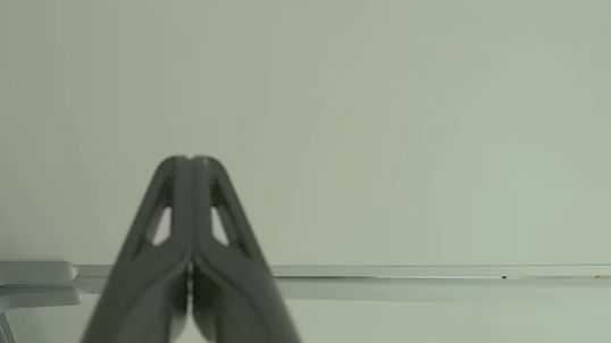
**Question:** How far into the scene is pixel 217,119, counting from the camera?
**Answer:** Its depth is about 71.9 centimetres.

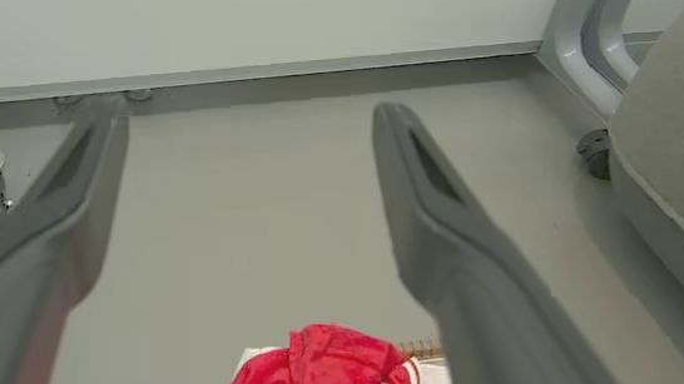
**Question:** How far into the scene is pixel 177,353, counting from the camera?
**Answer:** Its depth is about 56.4 centimetres.

